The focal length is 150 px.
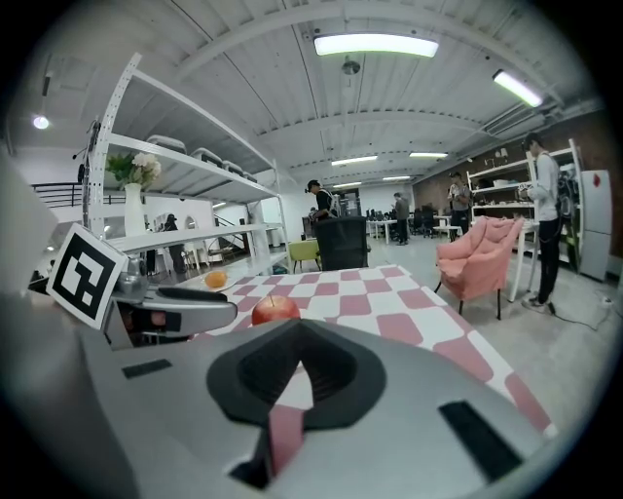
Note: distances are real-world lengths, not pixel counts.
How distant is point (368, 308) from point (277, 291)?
266 millimetres

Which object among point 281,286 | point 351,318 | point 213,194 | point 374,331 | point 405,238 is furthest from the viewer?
point 405,238

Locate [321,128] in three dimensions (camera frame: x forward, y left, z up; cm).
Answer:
(219.6, -26.1, 214.7)

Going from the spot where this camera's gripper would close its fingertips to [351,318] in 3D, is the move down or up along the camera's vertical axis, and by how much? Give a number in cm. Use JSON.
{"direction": "down", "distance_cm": 8.2}

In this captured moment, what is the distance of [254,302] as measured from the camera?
1.255 ft

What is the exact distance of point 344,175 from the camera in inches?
184.11

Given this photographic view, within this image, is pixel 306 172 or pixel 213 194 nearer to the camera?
pixel 213 194

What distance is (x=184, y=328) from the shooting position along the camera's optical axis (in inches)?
3.90

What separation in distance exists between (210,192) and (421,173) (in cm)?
643.2

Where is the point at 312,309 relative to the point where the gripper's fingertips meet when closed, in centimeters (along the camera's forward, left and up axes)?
(21.2, -2.0, -8.5)

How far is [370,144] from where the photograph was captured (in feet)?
10.32

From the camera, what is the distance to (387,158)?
3699 mm

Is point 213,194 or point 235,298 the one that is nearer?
point 235,298

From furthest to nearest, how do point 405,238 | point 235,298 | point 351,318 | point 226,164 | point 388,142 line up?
1. point 405,238
2. point 388,142
3. point 226,164
4. point 235,298
5. point 351,318

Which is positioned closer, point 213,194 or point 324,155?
point 213,194

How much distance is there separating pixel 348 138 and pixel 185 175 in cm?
341.1

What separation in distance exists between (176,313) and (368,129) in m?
3.78

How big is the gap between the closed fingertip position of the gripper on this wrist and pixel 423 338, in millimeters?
211

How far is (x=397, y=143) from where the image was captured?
3.04 meters

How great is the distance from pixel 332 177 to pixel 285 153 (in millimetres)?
2021

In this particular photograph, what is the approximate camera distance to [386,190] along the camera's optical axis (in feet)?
15.38

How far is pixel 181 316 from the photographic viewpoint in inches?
3.89

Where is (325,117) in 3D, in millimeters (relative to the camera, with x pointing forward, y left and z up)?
(2104, -330, 2333)

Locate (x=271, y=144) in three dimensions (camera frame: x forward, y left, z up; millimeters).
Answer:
(2757, 777, 2243)

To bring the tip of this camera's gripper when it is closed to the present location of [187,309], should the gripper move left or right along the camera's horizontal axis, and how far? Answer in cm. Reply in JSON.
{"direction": "left", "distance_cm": 9.7}

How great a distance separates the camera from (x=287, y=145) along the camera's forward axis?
2.93 m

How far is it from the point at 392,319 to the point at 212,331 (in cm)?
36.4
